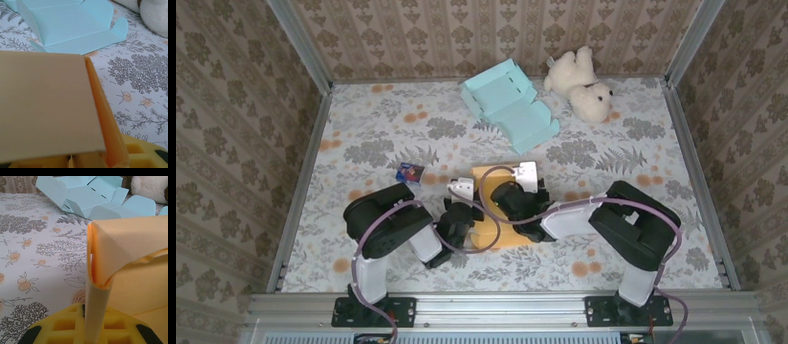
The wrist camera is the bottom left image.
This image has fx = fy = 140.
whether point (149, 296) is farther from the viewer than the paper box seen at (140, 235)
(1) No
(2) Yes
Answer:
(2)
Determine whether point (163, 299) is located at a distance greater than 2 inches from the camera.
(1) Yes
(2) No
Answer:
(1)
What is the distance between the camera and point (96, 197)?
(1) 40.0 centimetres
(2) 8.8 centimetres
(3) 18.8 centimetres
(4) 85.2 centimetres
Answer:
(1)
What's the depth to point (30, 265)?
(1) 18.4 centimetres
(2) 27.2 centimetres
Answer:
(1)
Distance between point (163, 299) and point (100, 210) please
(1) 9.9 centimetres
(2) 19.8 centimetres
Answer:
(2)
